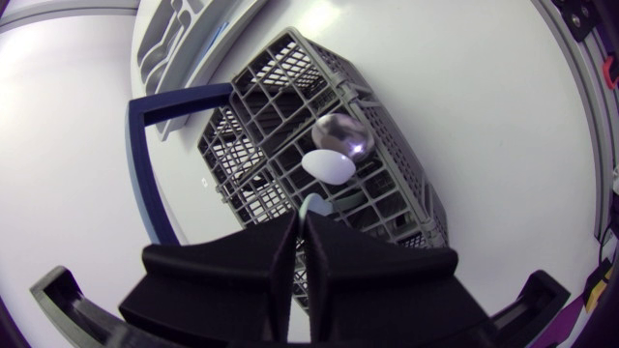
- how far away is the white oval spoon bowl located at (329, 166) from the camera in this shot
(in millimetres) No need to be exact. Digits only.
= 107
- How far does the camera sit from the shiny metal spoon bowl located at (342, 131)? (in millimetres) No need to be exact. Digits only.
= 105
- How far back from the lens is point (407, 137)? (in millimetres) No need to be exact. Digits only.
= 212
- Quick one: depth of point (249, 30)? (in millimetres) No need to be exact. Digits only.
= 282
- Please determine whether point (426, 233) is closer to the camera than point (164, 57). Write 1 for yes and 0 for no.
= 1
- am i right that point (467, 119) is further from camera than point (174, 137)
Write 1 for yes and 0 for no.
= 0
